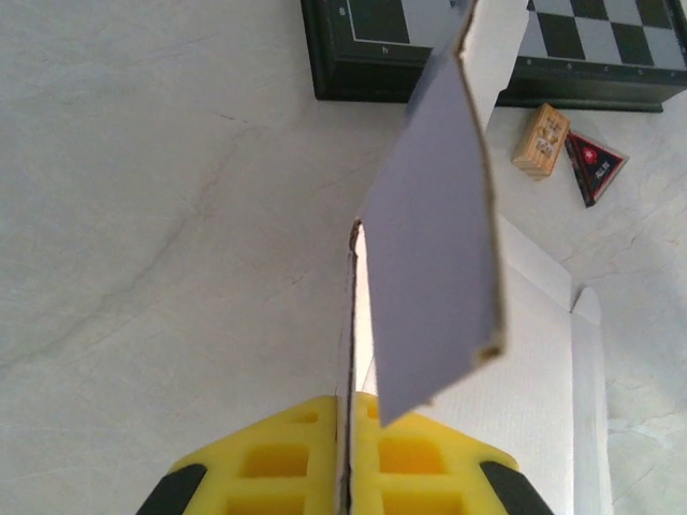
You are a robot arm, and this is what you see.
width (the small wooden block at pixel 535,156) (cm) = 3.1
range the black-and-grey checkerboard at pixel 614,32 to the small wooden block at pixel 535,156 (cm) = 13.6
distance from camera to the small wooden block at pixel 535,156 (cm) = 32.8
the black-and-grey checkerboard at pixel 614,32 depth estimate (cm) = 35.0
